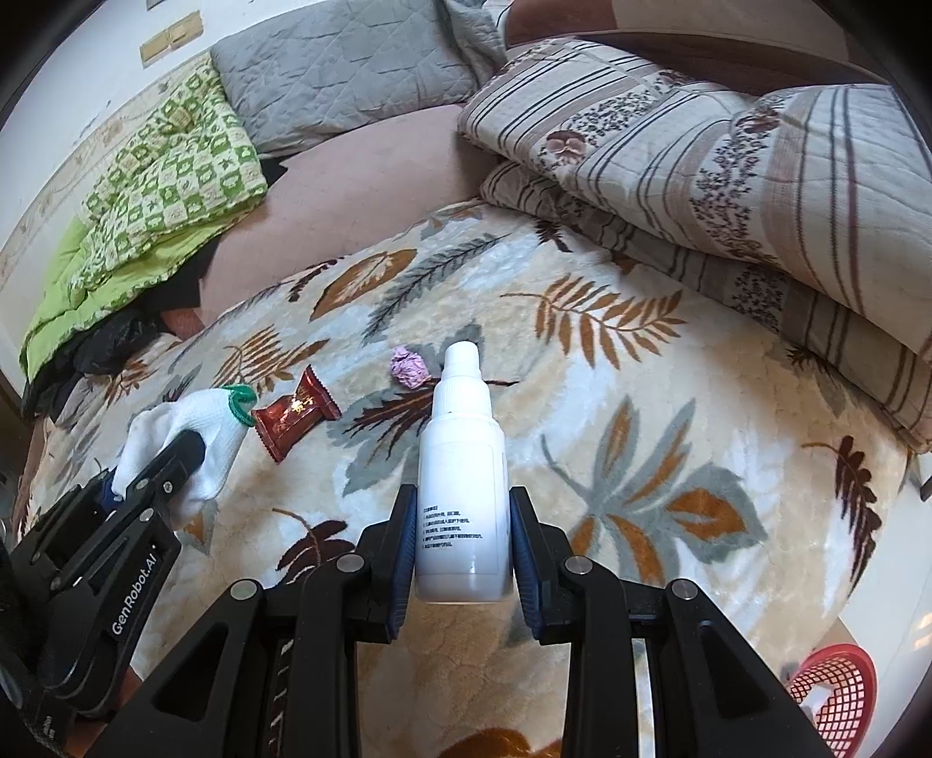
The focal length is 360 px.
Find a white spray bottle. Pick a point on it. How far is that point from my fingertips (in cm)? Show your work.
Where the fingertips would meet: pixel (463, 501), depth ≈ 12.9 cm
White spray bottle: pixel (462, 496), depth ≈ 9.9 cm
Ahead = object depth - fingertip depth = 9.9 - 12.9 = -3.0 cm
Right of the fingertips ≈ -0.1 cm
Down from the fingertips ≈ -1.0 cm
Straight-line distance = √(ahead² + right² + down²) = √((-3.0)² + (-0.1)² + (-1.0)²) = 3.2 cm
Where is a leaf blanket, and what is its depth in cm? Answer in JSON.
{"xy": [641, 407], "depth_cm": 22.2}
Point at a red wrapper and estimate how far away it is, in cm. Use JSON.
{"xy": [295, 413], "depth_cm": 26.3}
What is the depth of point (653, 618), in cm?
6.0
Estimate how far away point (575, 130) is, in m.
0.333
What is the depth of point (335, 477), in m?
0.241
